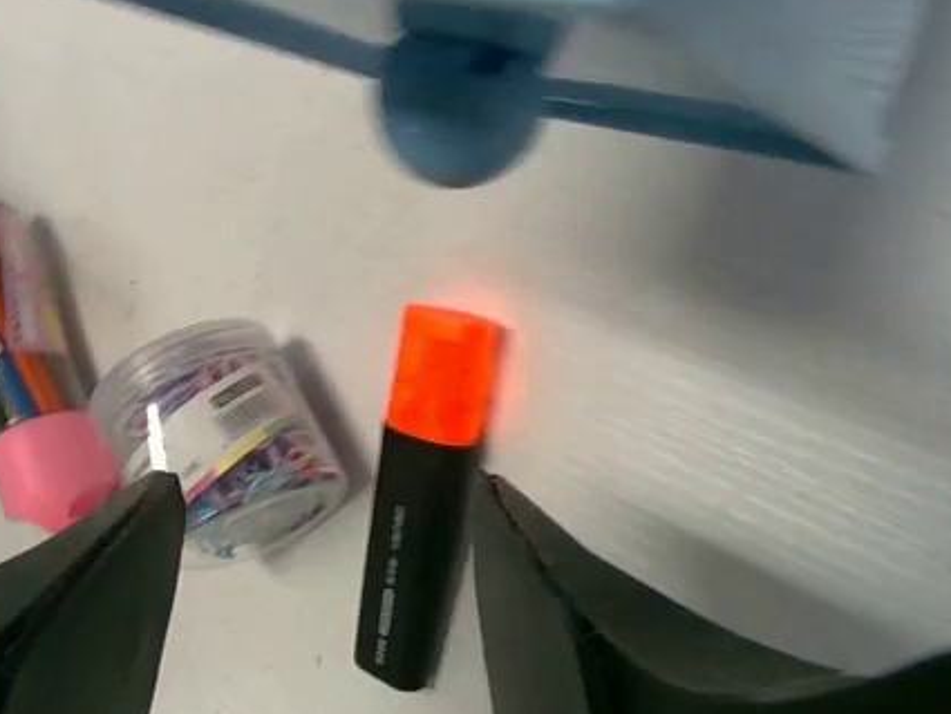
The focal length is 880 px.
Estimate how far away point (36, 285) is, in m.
0.34
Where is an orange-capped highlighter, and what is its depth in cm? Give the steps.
Location: (444, 372)
Edge pixels: (389, 683), (455, 312)
Size in the image = √((455 − 389)² + (683 − 312)²) = 377 px
Real size ≈ 10.4 cm
Depth = focal length × real size / size in the image = 880 × 10.4 / 377 = 24.3 cm
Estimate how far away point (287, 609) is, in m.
0.28
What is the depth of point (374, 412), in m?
0.26
